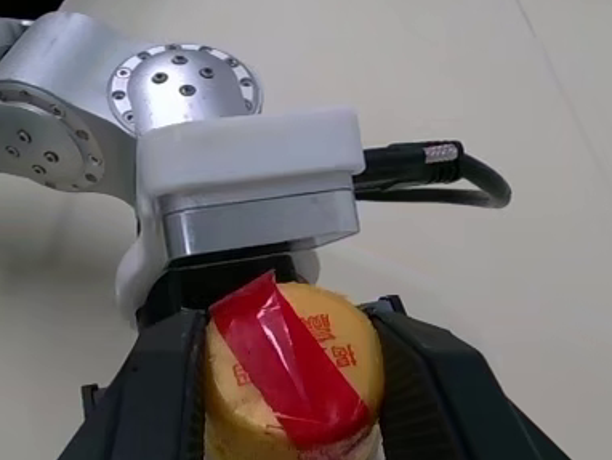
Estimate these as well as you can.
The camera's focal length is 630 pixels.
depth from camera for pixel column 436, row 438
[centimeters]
It's roughly 7.3 cm from the lens.

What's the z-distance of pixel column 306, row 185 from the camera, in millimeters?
About 140 mm.

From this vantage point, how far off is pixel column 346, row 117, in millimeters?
Around 143 mm.

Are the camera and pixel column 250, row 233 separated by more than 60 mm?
yes

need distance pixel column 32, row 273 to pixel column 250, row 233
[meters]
About 0.215 m apart.

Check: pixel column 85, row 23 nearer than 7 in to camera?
no

